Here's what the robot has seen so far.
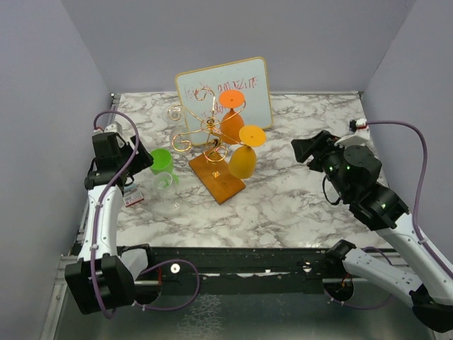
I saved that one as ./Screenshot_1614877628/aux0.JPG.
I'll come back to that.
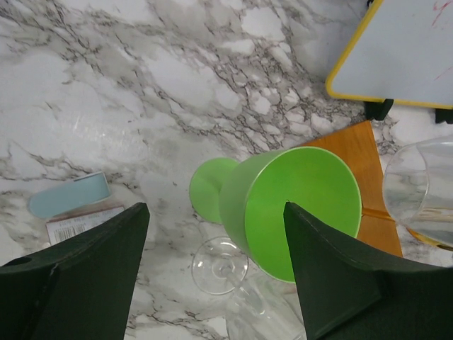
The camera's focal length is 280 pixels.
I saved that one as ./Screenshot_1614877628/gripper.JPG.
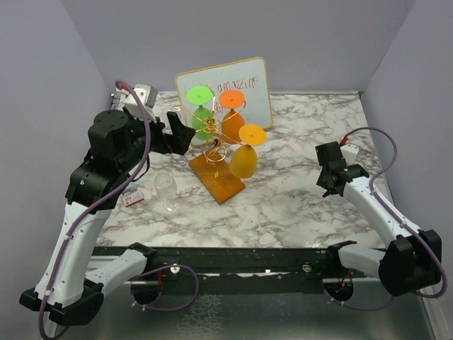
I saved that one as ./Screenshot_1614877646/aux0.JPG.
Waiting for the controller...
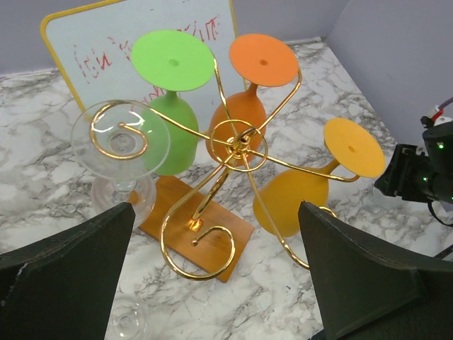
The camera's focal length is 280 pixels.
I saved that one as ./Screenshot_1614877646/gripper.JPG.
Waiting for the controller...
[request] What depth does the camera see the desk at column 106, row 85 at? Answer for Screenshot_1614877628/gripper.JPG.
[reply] In camera coordinates, the desk at column 106, row 85 has a depth of 0.277 meters.
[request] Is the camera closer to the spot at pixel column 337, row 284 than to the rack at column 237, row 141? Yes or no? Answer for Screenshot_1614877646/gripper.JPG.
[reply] yes
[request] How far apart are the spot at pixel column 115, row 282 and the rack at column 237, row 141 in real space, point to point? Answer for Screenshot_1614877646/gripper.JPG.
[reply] A string stretched from the spot at pixel column 115, row 282 to the rack at column 237, row 141 would measure 0.164 meters.
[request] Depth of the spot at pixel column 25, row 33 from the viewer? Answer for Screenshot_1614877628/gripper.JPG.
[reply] The distance between the lens and the spot at pixel column 25, row 33 is 0.252 meters.
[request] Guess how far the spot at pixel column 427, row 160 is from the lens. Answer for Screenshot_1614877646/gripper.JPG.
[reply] The spot at pixel column 427, row 160 appears at a camera distance of 0.468 meters.
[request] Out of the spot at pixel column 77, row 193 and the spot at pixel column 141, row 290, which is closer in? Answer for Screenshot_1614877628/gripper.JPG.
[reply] Out of the spot at pixel column 77, row 193 and the spot at pixel column 141, row 290, closest to the camera is the spot at pixel column 77, row 193.
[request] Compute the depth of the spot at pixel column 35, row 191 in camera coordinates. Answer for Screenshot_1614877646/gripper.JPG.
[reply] Looking through the camera, the spot at pixel column 35, row 191 is about 0.495 meters away.
